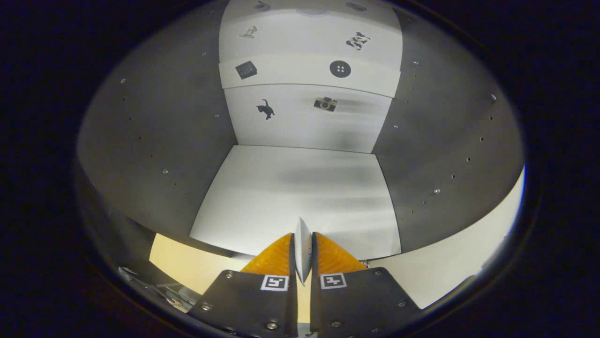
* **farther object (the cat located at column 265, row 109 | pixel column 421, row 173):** the cat located at column 265, row 109
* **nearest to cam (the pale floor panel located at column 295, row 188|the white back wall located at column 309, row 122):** the pale floor panel
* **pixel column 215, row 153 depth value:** 273mm
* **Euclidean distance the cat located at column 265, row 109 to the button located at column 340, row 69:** 182mm
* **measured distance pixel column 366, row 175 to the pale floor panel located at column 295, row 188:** 149mm
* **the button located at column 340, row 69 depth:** 217mm
